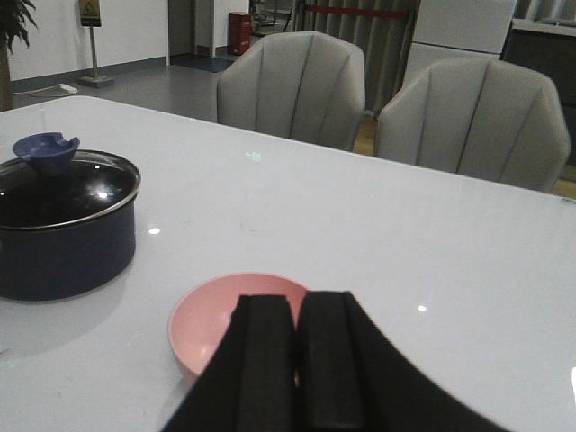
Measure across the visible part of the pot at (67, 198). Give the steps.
Actual span ~ 16.4 cm
Edge pixels: (70, 140), (70, 295)
Span in pixels = 295 - 140 = 155 px
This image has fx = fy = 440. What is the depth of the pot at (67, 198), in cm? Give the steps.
Depth = focal length * actual span / span in pixels = 440 * 16.4 / 155 = 46.6 cm
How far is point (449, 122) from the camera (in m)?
1.270
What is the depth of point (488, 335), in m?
0.469
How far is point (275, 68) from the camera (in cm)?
143.5
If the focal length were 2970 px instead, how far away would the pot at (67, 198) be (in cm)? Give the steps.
Depth = focal length * actual span / span in pixels = 2970 * 16.4 / 155 = 314.2 cm
